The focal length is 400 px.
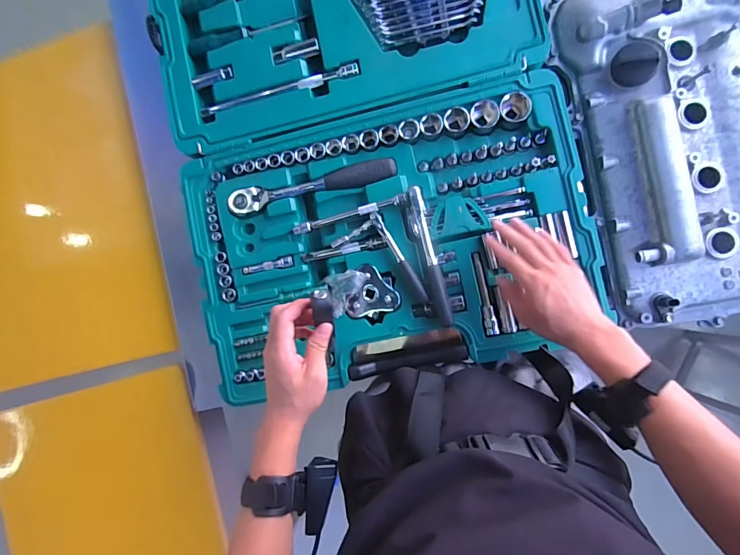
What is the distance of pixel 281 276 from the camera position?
0.571m

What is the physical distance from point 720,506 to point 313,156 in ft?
1.915

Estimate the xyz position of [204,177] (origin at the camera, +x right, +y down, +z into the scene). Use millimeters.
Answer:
(-248, -150, 597)

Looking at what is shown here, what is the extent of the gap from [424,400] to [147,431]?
563mm

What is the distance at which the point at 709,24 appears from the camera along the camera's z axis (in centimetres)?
52.5

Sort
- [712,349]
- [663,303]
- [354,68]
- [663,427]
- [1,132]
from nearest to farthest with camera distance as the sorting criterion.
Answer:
1. [663,427]
2. [663,303]
3. [354,68]
4. [1,132]
5. [712,349]

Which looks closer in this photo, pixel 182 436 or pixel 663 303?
pixel 663 303

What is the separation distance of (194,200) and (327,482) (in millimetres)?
433

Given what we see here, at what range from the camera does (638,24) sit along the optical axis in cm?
52.6

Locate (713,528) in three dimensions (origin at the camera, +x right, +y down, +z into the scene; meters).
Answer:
(0.294, 0.215, 0.342)

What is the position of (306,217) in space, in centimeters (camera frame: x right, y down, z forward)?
(-9.7, -9.3, 61.1)

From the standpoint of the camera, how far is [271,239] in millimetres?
587

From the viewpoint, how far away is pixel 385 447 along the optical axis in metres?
0.413

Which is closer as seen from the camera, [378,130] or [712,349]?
[378,130]

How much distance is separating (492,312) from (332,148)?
32.6 cm

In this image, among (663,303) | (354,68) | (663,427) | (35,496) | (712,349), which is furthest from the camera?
(712,349)

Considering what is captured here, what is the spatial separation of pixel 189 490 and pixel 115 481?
0.403 ft

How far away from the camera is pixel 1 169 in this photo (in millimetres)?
817

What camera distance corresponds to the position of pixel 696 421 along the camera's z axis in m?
0.355

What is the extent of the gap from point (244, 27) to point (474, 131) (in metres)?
0.379

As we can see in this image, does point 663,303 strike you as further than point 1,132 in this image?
No

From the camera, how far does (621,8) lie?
1.681 feet

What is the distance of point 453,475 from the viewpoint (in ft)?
1.090
